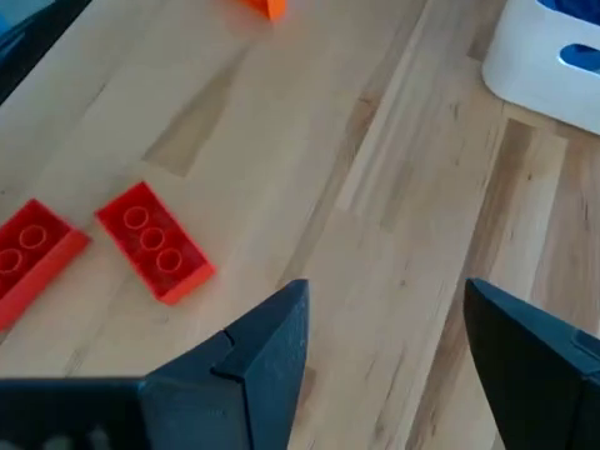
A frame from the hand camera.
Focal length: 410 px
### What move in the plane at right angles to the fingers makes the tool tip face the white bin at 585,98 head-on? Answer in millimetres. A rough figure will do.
Needs 140 mm to the right and 42 mm up to point at the white bin at 585,98.

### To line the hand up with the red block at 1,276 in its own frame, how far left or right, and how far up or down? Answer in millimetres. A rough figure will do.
To center the red block at 1,276 on the tool axis, the gripper moves 195 mm to the left and 43 mm down.

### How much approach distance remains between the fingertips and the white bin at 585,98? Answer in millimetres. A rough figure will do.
About 178 mm.

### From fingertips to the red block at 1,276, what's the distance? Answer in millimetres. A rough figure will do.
It's 219 mm.

